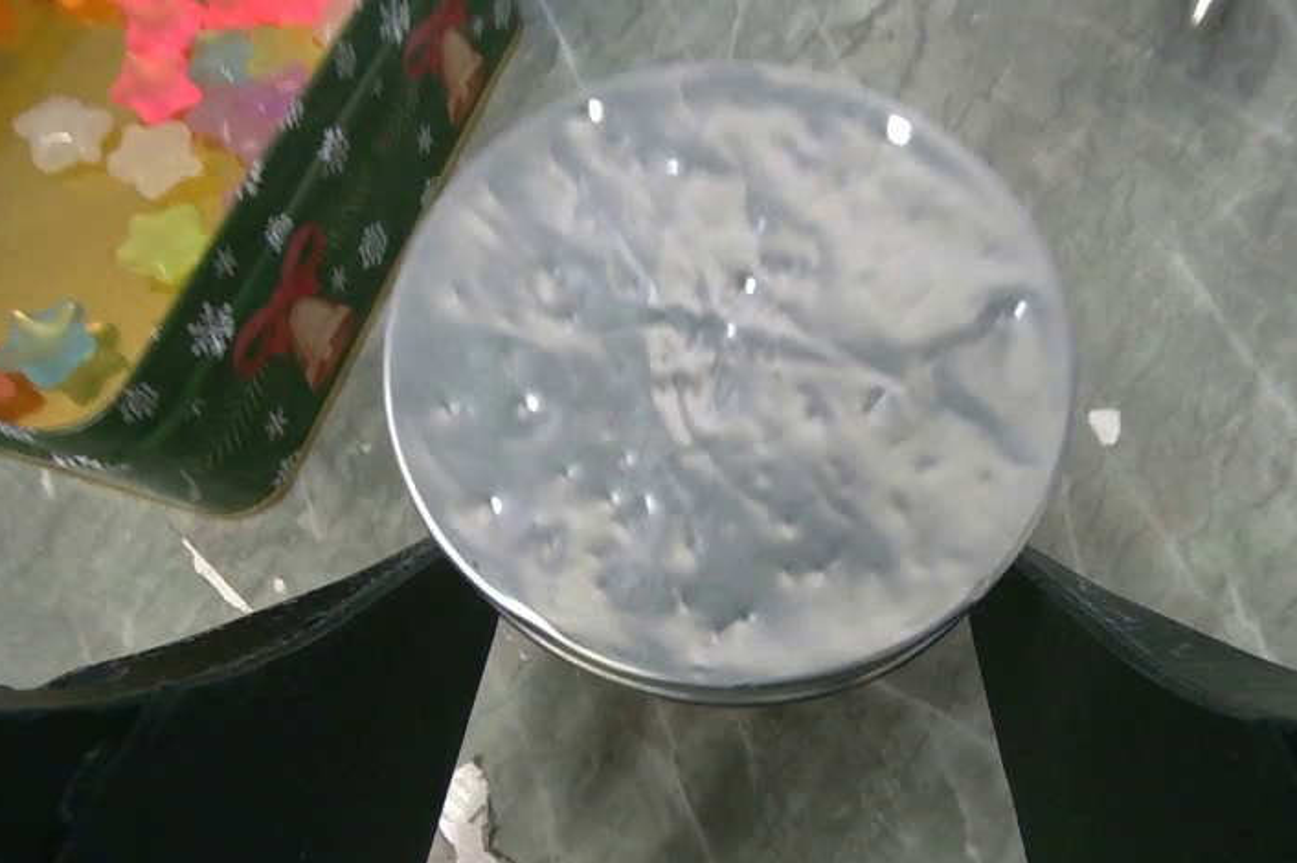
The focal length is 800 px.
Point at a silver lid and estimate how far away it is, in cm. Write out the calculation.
Position in the image: (726, 358)
Opposite edges: (389, 405), (1069, 347)
Size in the image = sqrt((1069 - 389)^2 + (405 - 347)^2) = 682 px
True size: about 8.1 cm
Depth = focal length * true size / size in the image = 800 * 8.1 / 682 = 9.5 cm
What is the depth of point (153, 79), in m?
0.209
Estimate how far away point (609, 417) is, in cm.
9.1
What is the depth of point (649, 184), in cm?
10.2
